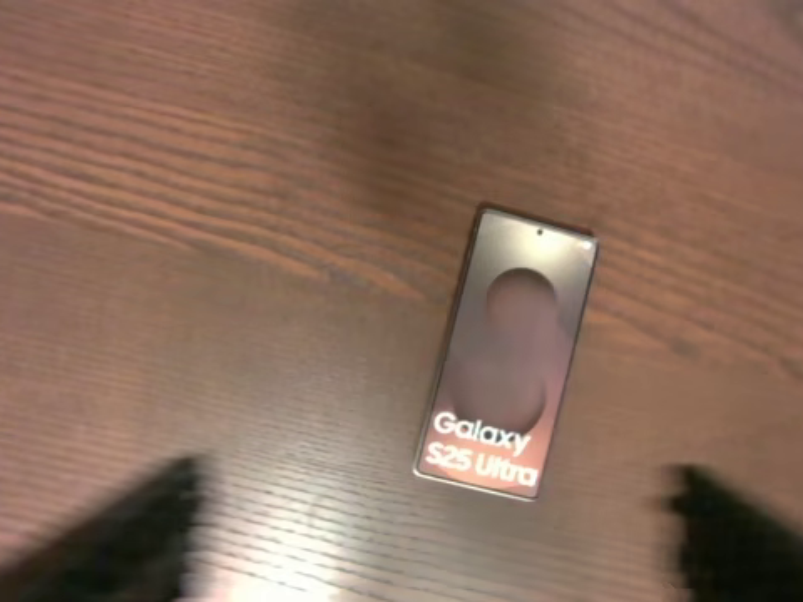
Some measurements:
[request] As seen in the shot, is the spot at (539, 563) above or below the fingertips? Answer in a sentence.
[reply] The spot at (539, 563) appears below the fingertips in the shot.
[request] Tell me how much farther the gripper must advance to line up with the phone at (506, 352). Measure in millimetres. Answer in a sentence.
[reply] Projected onto the approach axis, the distance from the fingertips to the phone at (506, 352) comes to 211 mm.
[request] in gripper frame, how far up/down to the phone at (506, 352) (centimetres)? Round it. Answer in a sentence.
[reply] The gripper's vertical error to the phone at (506, 352), expressed in its own frame, is 10 cm down.
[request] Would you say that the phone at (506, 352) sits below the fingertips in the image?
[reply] No.
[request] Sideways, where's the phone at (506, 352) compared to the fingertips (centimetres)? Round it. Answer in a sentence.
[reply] The left/right gap between the gripper fingers and the phone at (506, 352) measures 3 cm to the right.
